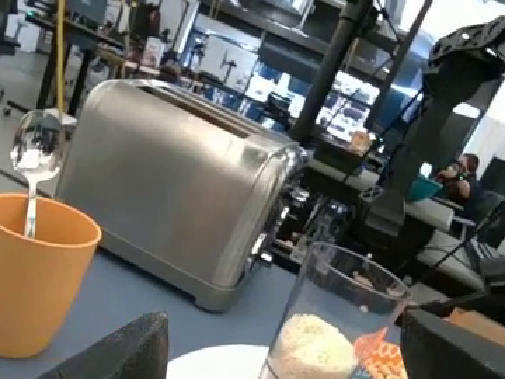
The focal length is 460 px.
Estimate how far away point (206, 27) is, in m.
4.456
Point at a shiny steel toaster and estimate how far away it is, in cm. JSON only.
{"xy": [177, 169], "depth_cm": 49.5}
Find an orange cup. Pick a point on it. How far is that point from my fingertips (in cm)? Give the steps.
Where the fingertips would meet: pixel (284, 337), depth ≈ 11.0 cm
Orange cup: pixel (28, 268), depth ≈ 30.3 cm
Forward = object depth - fingertip depth = 30.3 - 11.0 = 19.3 cm
Right of the fingertips ≈ -15.3 cm
Down from the fingertips ≈ -1.1 cm
Total distance = √(forward² + right² + down²) = √(19.3² + (-15.3)² + (-1.1)²) = 24.7 cm
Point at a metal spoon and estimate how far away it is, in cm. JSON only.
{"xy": [37, 159], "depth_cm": 34.2}
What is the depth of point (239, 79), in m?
4.565
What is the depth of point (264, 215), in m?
0.500
